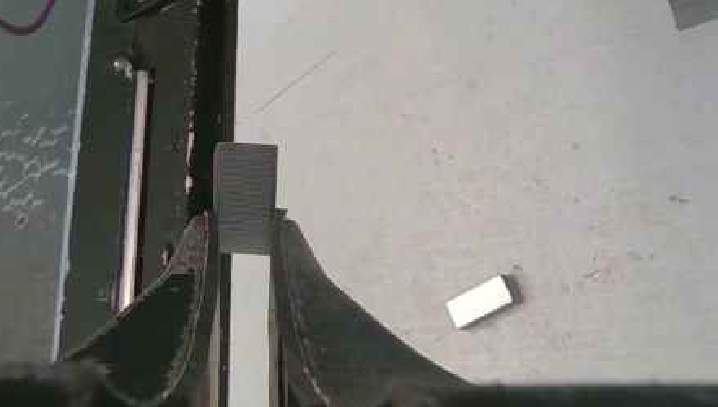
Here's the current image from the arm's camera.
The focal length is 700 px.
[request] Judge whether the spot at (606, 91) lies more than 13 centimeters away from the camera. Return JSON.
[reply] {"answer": true}
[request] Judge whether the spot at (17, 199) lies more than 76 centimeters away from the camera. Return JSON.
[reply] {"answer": false}
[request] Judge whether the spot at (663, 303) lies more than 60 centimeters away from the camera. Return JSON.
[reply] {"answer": false}
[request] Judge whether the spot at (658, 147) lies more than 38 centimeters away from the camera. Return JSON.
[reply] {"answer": false}
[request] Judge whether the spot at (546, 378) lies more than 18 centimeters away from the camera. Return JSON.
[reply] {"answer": true}
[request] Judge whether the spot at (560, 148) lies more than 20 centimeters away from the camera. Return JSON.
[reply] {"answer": true}
